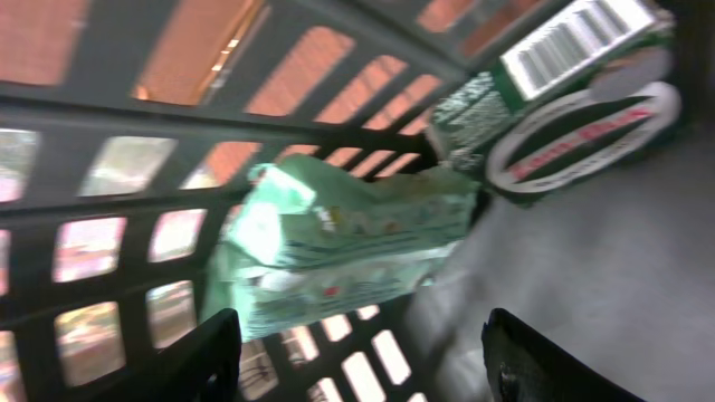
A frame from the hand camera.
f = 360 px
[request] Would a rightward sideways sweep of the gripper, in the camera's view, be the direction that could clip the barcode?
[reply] Yes.
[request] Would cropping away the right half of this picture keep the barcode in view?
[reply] No.
